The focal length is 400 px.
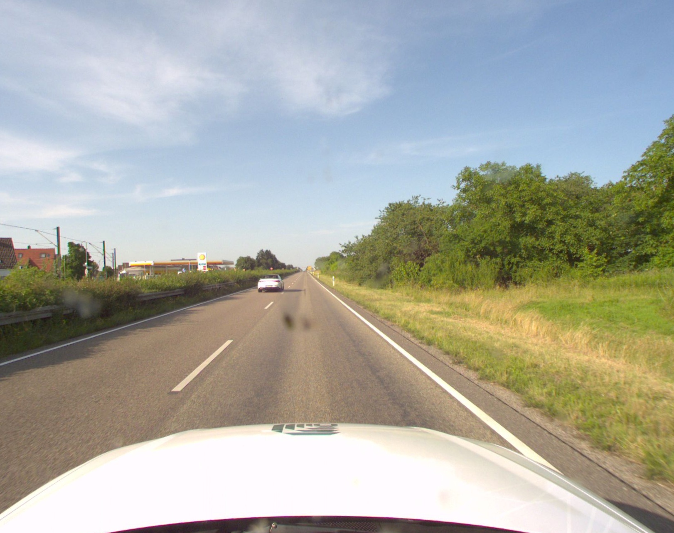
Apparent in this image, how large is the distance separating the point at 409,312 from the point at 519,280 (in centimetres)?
1896

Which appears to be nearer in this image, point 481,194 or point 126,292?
point 126,292

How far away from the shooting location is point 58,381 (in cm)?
546

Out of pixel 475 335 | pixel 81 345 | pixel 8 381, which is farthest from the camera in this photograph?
pixel 475 335

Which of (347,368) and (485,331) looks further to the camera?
(485,331)

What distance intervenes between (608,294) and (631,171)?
10.8 metres

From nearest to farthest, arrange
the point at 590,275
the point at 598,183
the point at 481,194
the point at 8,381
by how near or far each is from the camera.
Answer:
the point at 8,381 → the point at 590,275 → the point at 481,194 → the point at 598,183

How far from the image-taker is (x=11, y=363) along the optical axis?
21.6 feet

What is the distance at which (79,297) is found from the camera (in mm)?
10435

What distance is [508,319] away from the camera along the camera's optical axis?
573 inches

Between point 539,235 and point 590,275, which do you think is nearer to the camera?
point 590,275

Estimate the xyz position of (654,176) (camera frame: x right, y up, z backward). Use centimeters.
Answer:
(2031, 569, -2829)

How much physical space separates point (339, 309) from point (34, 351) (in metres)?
10.9

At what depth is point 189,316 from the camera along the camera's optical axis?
14.1m

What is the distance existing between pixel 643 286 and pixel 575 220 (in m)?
9.84

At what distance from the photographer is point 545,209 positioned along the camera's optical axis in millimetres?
34411

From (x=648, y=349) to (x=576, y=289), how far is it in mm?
15152

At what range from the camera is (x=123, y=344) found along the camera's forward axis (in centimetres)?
842

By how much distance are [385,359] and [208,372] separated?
9.79ft

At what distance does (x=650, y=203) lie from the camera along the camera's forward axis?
92.6ft

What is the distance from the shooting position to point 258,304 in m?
19.6

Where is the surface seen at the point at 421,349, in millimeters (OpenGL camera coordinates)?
(1600, -1579, -7983)

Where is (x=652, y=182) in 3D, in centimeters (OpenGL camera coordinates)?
(2112, 557, -2955)
